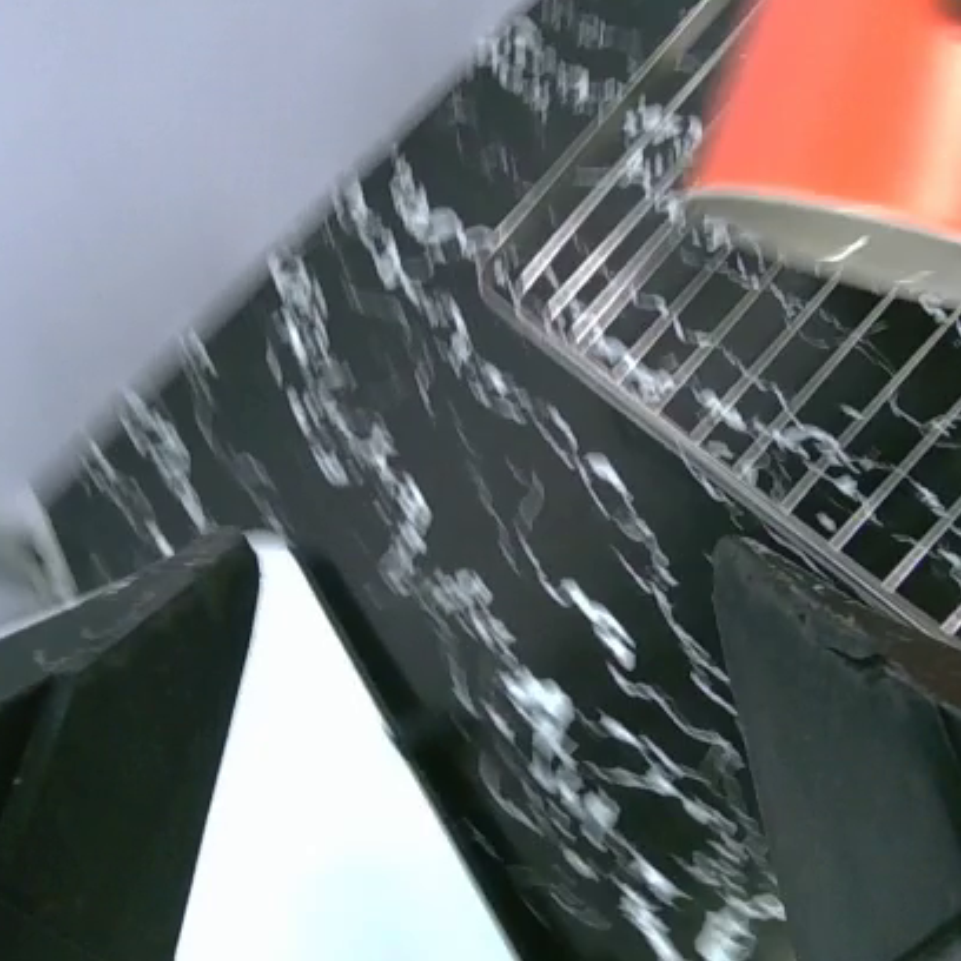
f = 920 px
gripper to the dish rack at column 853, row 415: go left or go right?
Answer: Right
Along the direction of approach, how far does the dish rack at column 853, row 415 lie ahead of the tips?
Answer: 0.225 m
